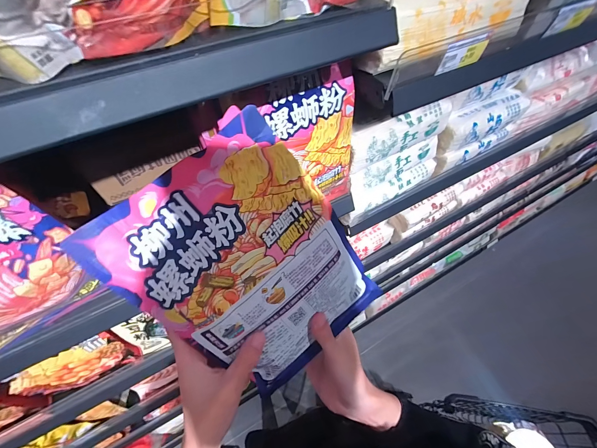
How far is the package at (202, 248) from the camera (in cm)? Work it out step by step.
Edges: (155, 179), (303, 367)
Real size ≈ 23.5 cm
Size in pixels = √((303 - 155)² + (367 - 179)²) = 239 px
Focal length ≈ 270 px
Depth = focal length × real size / size in pixels = 270 × 23.5 / 239 = 26.5 cm
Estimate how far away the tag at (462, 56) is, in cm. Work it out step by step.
Edges: (434, 74), (490, 33)
Real size ≈ 8.6 cm
Size in pixels = √((490 - 434)² + (74 - 33)²) = 69 px
Depth = focal length × real size / size in pixels = 270 × 8.6 / 69 = 33.7 cm
